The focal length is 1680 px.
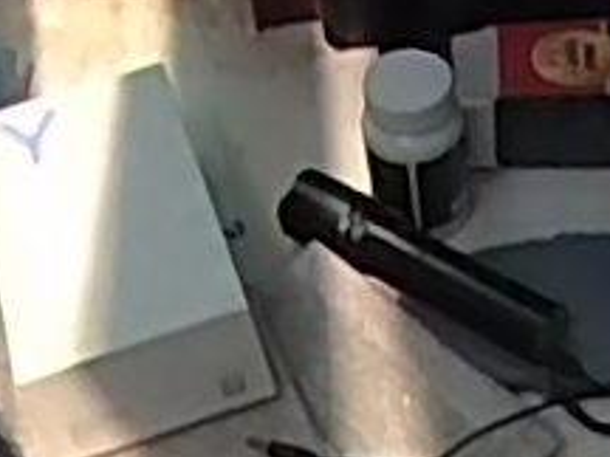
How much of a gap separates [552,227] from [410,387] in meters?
0.122

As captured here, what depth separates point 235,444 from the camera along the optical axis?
0.677m

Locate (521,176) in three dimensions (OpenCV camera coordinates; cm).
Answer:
(10.2, -2.5, 79.1)

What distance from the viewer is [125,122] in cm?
76.9

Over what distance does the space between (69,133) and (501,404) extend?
0.228 meters

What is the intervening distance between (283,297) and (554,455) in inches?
5.48

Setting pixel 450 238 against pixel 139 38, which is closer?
pixel 450 238

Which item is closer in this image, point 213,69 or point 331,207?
point 331,207

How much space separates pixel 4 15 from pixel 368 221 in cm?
25.5

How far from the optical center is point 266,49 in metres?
0.859

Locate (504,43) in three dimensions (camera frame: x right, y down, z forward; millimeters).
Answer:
(93, -87, 786)

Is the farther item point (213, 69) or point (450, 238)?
point (213, 69)

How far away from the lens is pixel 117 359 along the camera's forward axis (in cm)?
65.9

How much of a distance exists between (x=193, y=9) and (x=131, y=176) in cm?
17.2

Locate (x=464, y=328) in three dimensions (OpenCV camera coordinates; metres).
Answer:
(0.069, 0.043, 0.725)

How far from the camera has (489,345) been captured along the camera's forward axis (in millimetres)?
720

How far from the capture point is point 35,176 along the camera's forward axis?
74.4 centimetres

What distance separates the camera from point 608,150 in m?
0.782

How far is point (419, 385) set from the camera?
70.4 centimetres

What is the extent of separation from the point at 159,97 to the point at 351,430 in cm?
19.1

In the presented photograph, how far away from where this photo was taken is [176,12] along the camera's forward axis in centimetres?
88.6
